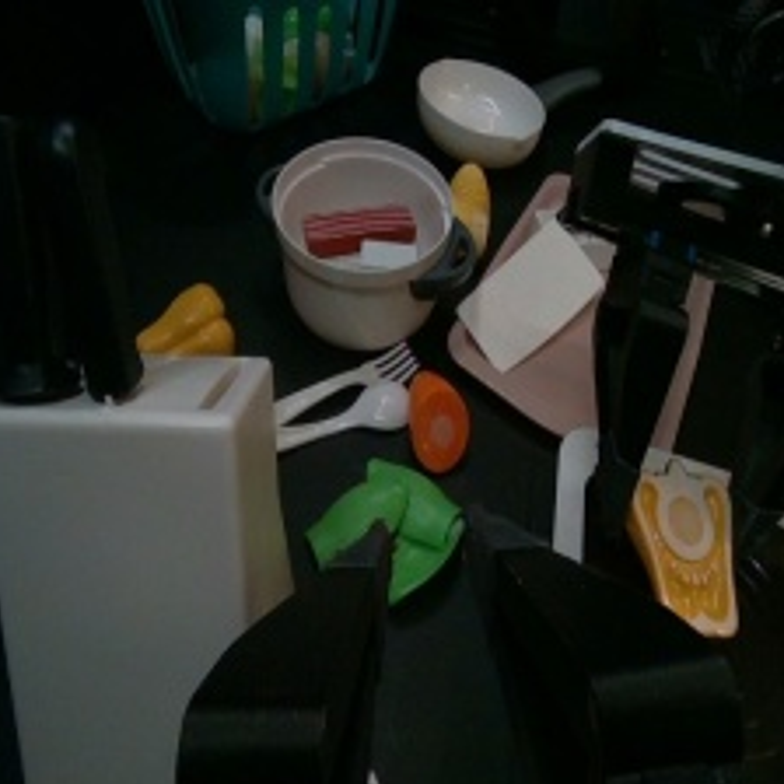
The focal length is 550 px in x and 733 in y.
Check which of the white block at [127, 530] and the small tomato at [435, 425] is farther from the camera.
The small tomato is farther.
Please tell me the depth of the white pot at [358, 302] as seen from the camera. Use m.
Roughly 0.298m from the viewpoint.
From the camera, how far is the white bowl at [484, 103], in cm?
The white bowl at [484, 103] sits about 45.0cm away.
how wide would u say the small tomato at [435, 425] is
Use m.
roughly 0.031m
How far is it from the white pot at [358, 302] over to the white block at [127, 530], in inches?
Looks like 7.2in.
